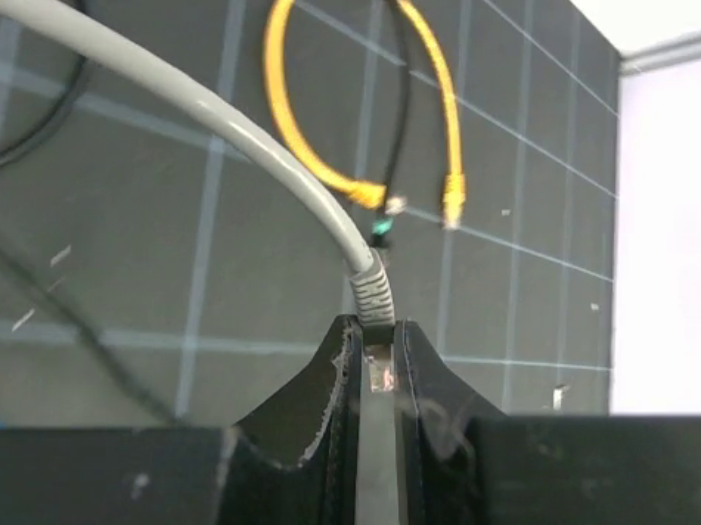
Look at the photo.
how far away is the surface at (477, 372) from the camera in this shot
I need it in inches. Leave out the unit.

19.0

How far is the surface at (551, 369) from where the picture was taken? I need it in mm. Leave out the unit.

570

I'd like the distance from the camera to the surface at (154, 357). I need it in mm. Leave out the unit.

294

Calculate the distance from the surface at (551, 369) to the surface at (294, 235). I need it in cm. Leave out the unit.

34.2

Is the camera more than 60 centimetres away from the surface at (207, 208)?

No.

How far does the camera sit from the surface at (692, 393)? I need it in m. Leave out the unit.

0.661

